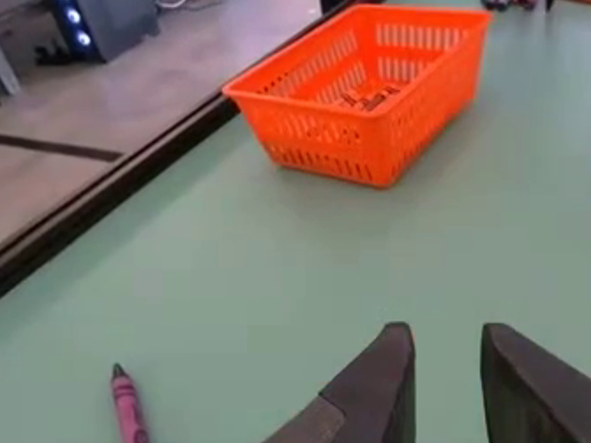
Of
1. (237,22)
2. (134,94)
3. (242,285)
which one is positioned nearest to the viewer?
(242,285)

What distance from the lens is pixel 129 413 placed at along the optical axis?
0.254 meters

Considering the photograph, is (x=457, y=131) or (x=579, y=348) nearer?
(x=579, y=348)

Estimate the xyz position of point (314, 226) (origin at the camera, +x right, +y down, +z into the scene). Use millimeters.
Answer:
(13, 3, 342)

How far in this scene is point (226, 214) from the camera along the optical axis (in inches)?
14.70

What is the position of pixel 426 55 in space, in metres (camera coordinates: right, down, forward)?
(0.098, -0.124, 0.424)

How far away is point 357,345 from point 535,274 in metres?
0.096

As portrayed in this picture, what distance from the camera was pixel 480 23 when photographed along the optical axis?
37.8 centimetres

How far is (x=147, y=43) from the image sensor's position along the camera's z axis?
120.94 inches

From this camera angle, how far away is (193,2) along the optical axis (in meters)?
3.494

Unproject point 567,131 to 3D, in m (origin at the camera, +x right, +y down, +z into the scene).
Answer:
(0.183, -0.062, 0.365)

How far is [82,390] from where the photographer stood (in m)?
0.281

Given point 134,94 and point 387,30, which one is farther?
point 134,94

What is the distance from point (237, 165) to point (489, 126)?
181 millimetres

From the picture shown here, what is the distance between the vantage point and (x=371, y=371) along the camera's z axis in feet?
0.268

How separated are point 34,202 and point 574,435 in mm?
2111

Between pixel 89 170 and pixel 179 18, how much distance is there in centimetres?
152.5

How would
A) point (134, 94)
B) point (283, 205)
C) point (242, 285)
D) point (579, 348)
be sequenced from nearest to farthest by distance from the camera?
point (579, 348) → point (242, 285) → point (283, 205) → point (134, 94)

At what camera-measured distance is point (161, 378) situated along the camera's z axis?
0.901 feet

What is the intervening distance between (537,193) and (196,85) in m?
2.309

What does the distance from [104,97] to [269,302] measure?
2480 mm

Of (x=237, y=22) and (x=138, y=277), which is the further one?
(x=237, y=22)

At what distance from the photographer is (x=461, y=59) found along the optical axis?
0.373m
